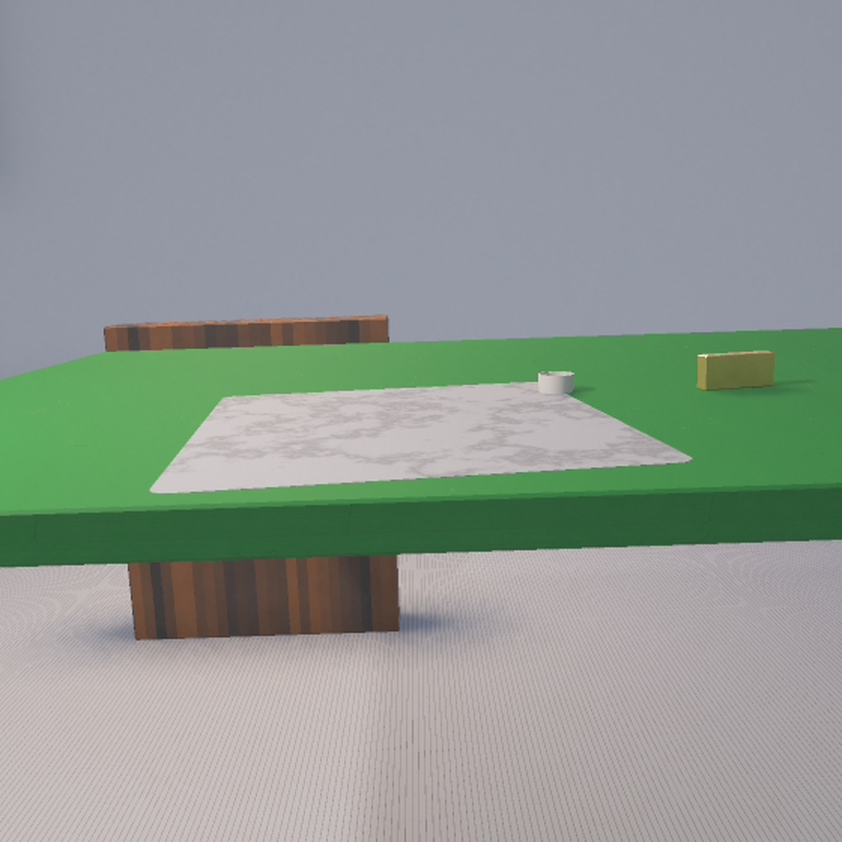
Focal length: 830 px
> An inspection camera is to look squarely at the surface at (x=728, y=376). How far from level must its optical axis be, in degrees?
0 degrees
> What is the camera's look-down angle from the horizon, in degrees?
10 degrees
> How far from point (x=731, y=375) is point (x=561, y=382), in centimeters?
14.7cm
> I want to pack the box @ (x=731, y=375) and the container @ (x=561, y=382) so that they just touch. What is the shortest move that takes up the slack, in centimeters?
10.7cm
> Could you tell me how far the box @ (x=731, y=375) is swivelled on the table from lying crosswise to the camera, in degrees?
12 degrees
